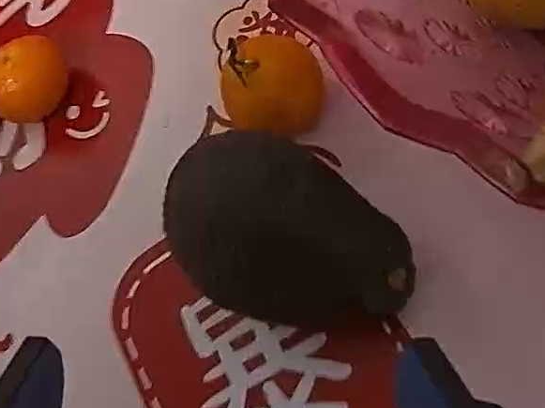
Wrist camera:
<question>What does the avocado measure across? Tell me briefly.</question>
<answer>Close to 0.054 m.</answer>
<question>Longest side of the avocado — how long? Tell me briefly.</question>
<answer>About 0.081 m.</answer>
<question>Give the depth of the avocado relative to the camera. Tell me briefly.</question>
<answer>Looks like 0.161 m.</answer>
